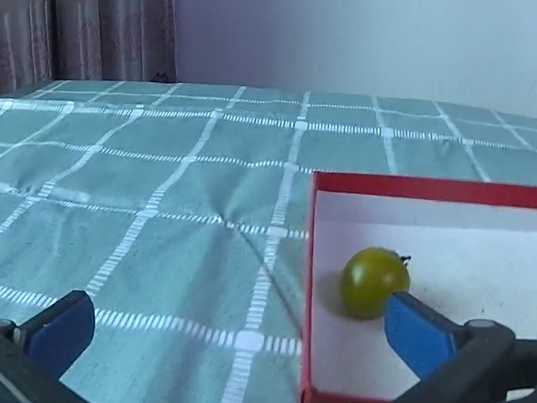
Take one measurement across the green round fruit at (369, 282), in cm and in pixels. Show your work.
Actual size ≈ 3.8 cm
Edge pixels: (343, 309), (398, 254)
Size in pixels = √((398 - 343)² + (309 - 254)²) = 78 px
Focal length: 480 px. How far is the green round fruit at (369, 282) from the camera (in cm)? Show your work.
Distance from the camera = focal length × actual size / size in pixels = 480 × 3.8 / 78 = 23.4 cm
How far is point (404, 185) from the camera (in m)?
0.311
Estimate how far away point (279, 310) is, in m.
0.240
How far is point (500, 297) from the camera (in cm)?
24.0
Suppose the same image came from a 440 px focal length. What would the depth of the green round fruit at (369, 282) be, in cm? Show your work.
Distance from the camera = focal length × actual size / size in pixels = 440 × 3.8 / 78 = 21.4 cm
